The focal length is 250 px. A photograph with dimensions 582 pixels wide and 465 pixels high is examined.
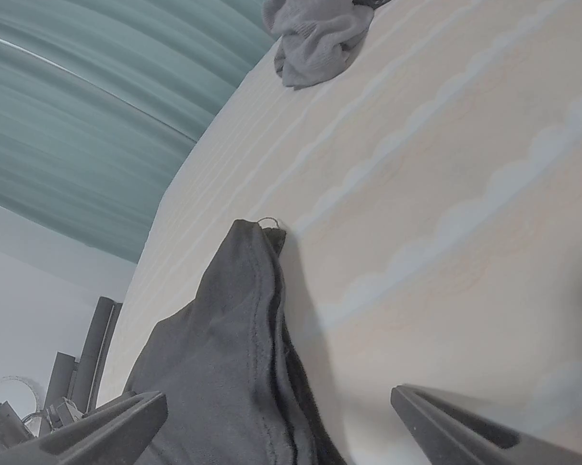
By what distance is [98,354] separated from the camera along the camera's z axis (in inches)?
64.41

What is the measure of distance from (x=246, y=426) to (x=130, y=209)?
223.1 cm

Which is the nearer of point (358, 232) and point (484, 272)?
point (484, 272)

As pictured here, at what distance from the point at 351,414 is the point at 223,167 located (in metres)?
0.454

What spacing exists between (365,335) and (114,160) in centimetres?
203.9

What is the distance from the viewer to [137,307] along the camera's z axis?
0.564 metres

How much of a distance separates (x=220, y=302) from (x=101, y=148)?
1.926 meters

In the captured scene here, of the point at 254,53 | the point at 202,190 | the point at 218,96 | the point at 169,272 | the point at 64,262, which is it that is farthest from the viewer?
the point at 64,262

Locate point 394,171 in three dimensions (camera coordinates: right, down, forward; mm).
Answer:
(60, -37, 141)

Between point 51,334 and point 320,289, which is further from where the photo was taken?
point 51,334

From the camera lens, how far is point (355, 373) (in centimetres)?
10.0

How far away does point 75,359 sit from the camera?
5.129 ft

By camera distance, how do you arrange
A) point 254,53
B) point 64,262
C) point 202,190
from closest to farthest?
point 202,190
point 254,53
point 64,262

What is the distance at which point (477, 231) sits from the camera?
3.56 inches

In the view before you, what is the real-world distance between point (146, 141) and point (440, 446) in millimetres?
1905

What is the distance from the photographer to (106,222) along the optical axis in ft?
6.348

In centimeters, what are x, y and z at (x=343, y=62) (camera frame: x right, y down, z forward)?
(6.0, -19.2, 25.6)

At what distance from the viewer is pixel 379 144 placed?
0.161 meters

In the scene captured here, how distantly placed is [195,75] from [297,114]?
1374 millimetres

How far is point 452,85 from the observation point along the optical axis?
0.438ft

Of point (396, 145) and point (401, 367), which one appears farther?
point (396, 145)

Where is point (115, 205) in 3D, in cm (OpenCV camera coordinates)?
(-146.7, -27.5, 182.2)

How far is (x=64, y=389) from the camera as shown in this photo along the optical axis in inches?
49.71
